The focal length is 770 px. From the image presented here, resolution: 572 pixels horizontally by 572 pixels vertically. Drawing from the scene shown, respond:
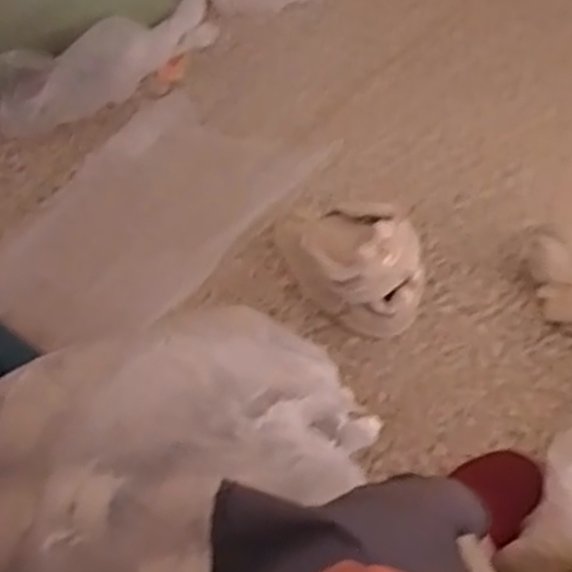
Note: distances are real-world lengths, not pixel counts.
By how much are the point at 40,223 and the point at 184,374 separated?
0.44 metres

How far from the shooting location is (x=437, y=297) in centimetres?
101.1

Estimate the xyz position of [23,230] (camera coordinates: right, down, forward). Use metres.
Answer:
(-0.363, -0.077, 1.040)

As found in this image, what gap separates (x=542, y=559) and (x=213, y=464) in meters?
0.28

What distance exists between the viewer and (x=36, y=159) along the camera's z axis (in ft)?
3.64

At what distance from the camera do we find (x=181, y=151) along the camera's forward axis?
1058 millimetres

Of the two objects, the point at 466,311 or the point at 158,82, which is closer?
the point at 466,311

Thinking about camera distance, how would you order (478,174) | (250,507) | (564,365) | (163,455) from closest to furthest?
(250,507)
(163,455)
(564,365)
(478,174)

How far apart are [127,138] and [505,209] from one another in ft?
1.75

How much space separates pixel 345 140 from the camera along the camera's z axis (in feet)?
3.69

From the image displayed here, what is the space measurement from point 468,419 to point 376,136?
433mm

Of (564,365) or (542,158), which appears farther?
(542,158)

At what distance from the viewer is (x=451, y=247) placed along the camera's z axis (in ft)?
3.42

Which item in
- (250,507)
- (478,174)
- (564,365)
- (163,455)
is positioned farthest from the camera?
(478,174)

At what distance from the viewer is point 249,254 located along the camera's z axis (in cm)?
102.6

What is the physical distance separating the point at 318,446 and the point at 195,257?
390 mm

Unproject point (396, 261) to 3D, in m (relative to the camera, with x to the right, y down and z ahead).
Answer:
(0.128, -0.030, 0.913)

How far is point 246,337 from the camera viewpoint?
73.4 cm

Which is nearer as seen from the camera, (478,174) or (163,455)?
(163,455)

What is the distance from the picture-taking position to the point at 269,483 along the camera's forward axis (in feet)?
2.29

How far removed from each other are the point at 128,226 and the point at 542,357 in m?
0.54

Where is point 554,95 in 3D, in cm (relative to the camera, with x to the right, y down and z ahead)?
(40.7, -29.2, 118.0)

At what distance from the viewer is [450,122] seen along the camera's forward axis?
3.772 ft
